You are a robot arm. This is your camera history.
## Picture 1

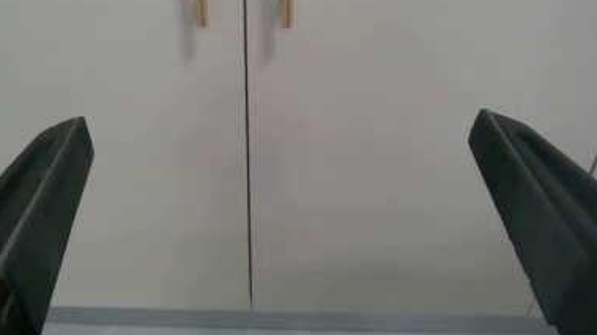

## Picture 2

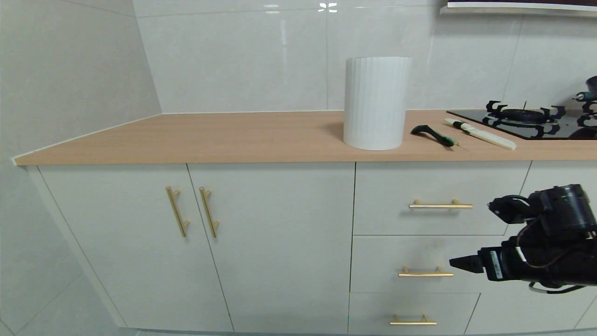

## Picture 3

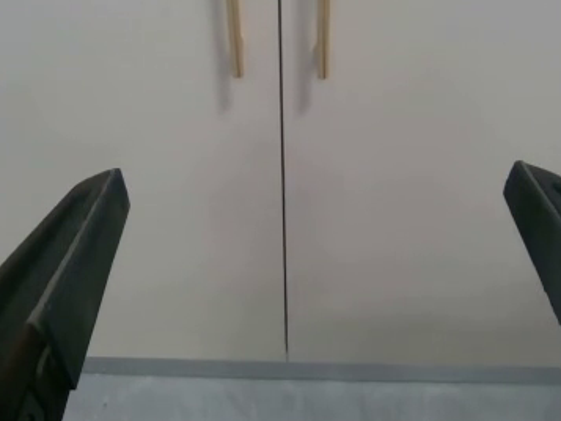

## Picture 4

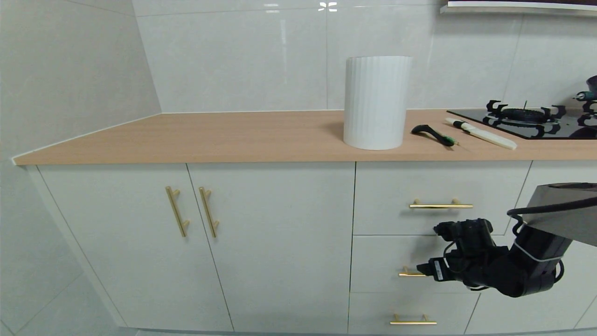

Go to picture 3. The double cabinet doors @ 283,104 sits 19.7 inches from the camera.
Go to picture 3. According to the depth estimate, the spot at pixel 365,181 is 21.6 inches from the camera.
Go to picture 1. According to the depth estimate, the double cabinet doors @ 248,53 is 19.6 inches from the camera.
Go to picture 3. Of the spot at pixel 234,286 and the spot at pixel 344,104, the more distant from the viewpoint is the spot at pixel 234,286.
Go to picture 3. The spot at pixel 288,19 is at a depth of 17.8 inches.
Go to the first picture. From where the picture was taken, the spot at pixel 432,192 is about 24.1 inches away.
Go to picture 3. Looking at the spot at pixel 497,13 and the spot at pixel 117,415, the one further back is the spot at pixel 117,415.
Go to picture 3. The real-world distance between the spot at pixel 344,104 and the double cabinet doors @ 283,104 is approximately 2.3 inches.
